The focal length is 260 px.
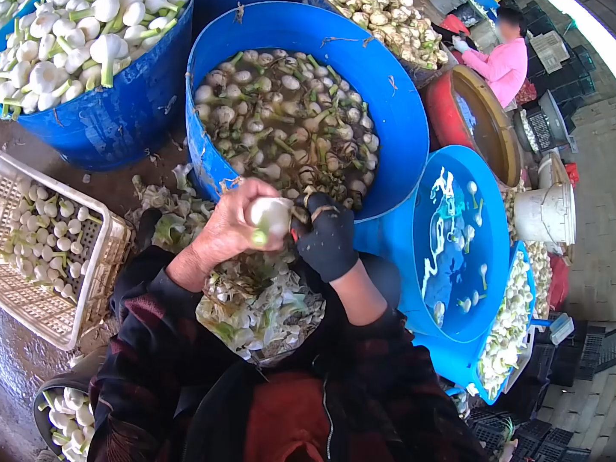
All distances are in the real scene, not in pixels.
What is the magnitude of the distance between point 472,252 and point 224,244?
0.821 metres

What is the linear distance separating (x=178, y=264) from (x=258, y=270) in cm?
32.7

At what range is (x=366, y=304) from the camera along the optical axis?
33.0cm

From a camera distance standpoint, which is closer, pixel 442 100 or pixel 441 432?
pixel 441 432

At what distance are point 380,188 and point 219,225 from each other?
1.782 feet

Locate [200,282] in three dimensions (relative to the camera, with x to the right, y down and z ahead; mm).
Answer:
(-132, 64, 302)

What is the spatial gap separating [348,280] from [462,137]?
0.777 metres

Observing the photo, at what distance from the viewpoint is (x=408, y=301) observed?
59.8 cm

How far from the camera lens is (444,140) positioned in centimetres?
83.6

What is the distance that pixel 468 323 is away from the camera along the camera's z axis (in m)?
0.740

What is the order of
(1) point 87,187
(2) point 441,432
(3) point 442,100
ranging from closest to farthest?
1. (2) point 441,432
2. (1) point 87,187
3. (3) point 442,100

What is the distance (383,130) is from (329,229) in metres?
0.614

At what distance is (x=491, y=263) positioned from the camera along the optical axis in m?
0.844

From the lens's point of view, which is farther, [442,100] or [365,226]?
[442,100]

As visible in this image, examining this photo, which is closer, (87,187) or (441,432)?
(441,432)

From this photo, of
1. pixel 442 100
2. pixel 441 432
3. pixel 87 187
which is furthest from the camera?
pixel 442 100

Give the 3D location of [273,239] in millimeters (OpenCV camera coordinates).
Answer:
(-41, 10, 311)

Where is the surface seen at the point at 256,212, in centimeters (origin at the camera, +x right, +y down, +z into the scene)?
(-6.1, -2.2, 30.8)

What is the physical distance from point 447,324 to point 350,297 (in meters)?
0.557

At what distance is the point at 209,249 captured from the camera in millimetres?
292

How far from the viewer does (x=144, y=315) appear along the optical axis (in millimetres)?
251

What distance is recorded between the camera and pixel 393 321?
33.4 cm

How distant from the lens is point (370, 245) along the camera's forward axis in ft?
2.238
